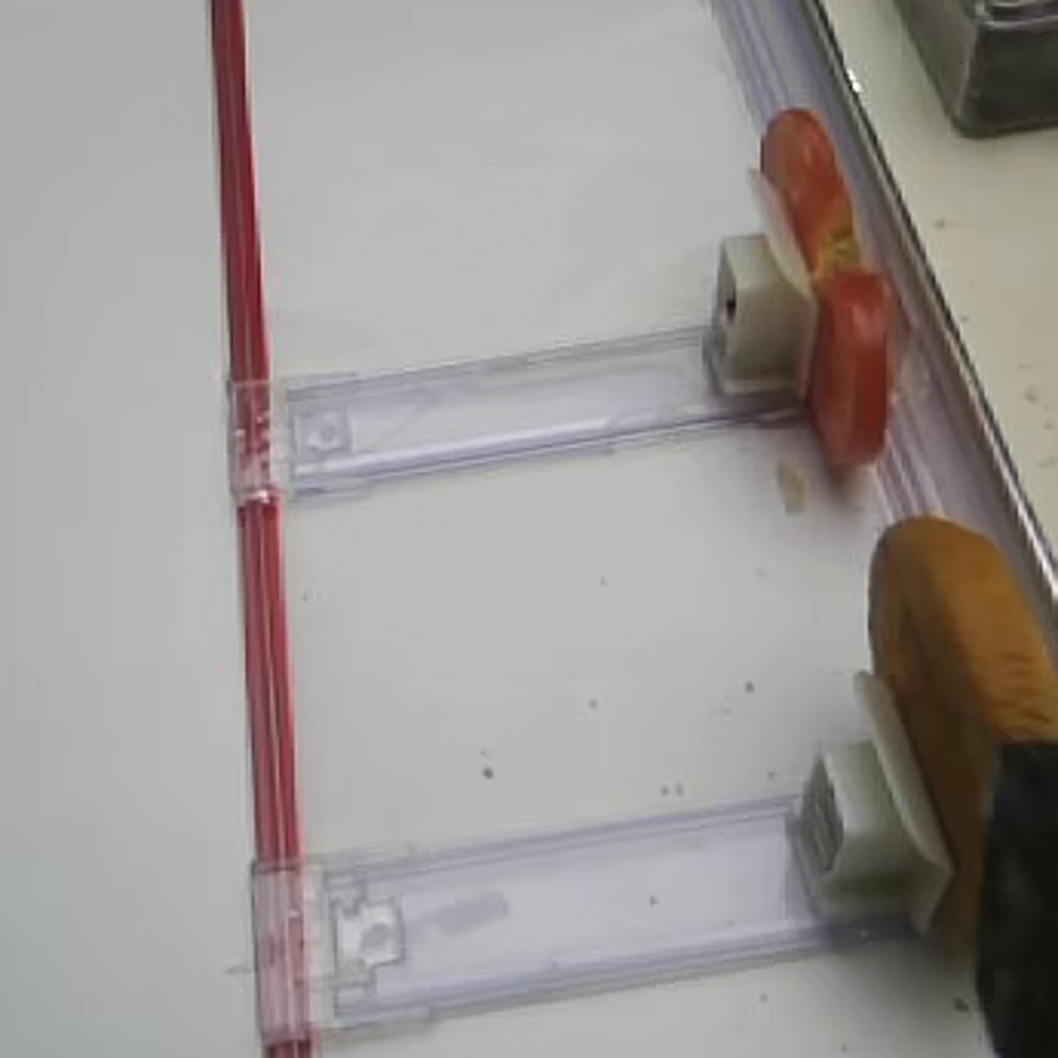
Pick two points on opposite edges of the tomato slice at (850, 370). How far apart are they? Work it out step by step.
True size ≈ 4.8 cm
Edge pixels: (845, 471), (856, 269)
Size in pixels = √((856 − 845)² + (471 − 269)²) = 202 px
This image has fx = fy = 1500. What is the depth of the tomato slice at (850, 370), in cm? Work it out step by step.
Depth = focal length × true size / size in pixels = 1500 × 4.8 / 202 = 35.6 cm
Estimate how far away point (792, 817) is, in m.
0.339
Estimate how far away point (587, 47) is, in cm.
48.9
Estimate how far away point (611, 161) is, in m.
0.459
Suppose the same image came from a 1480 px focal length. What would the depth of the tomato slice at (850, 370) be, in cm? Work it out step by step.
Depth = focal length × true size / size in pixels = 1480 × 4.8 / 202 = 35.2 cm
